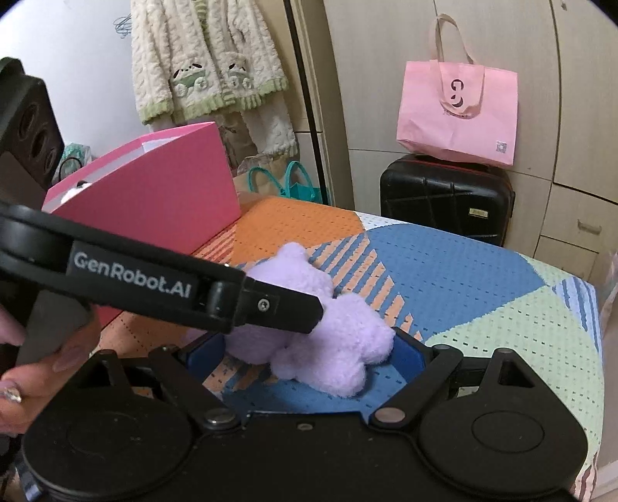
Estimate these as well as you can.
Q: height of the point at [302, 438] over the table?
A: 8.1 cm
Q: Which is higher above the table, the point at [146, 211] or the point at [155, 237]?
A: The point at [146, 211]
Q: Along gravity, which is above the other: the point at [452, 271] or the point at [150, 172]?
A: The point at [150, 172]
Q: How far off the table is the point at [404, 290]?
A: 0.0 cm
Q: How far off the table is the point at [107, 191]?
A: 9.7 cm
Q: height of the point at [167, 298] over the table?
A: 9.4 cm
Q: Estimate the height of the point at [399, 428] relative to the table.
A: 7.8 cm
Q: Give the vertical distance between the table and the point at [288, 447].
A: 8.3 cm
